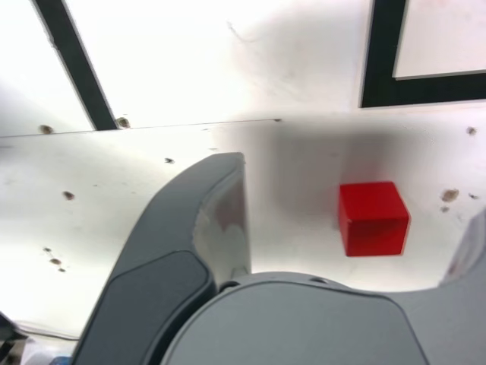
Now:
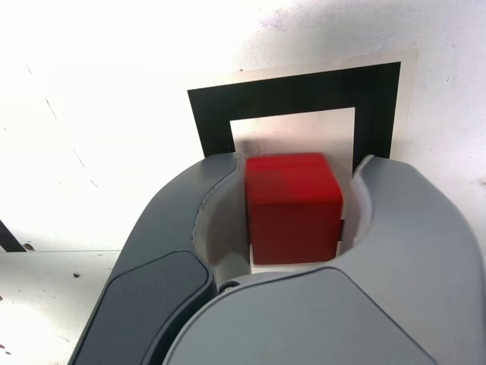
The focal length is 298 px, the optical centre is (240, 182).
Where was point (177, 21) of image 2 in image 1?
out of view
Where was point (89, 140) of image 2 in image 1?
out of view
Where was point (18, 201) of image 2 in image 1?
[129, 54]
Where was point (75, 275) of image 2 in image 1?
[168, 160]
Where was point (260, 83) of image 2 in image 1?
out of view
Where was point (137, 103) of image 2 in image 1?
out of view
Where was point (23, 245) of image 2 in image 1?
[116, 120]
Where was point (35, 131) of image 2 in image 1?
out of view
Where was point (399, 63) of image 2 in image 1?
out of view
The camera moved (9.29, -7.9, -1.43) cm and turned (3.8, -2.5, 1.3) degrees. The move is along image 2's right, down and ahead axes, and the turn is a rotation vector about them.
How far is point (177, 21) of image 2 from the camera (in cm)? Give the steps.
Same point in image 1: out of view, so can't triangulate
Depth: about 12.8 cm
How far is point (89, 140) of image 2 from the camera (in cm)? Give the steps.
Same point in image 1: out of view, so can't triangulate
Depth: about 16.9 cm
